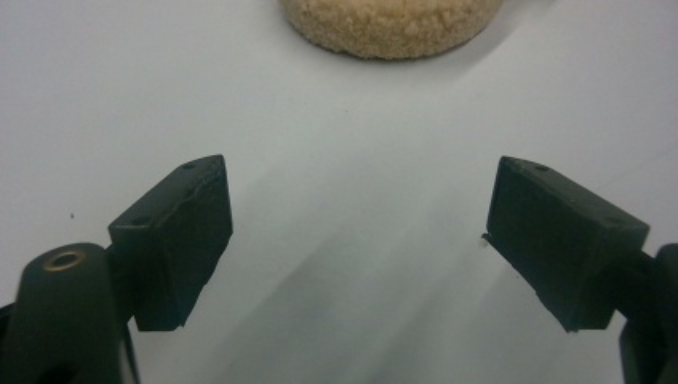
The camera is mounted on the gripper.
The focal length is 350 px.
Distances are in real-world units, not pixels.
1. Q: distance between pixel <235, 164> and pixel <181, 197>? Answer in a sentence.
The segment joining pixel <235, 164> and pixel <181, 197> has a length of 0.076m.
2. I need to know if pixel <207, 120> is closer than 0.1m to the camera. Answer yes or no.
No
3. What distance is pixel <400, 168> from the camera at? Answer in a sentence.
From the lens, pixel <400, 168> is about 0.147m away.
4. Could you check which is nearer to the camera, pixel <600, 178> or pixel <301, 37>? Answer in a sentence.
For pixel <600, 178> versus pixel <301, 37>, closer to the camera is pixel <600, 178>.
5. How far apart, point to point, are pixel <259, 261> and pixel <600, 178>? Tell me briefly.
Straight-line distance, pixel <259, 261> to pixel <600, 178>: 0.141m.
6. From the camera, how far is pixel <235, 164>? Answer in a sentence.
The camera's distance to pixel <235, 164> comes out to 0.150m.
7. How far into the scene is pixel <259, 261>, counting from the camera? Answer in a sentence.
Along the camera's viewing axis, pixel <259, 261> is 0.126m out.
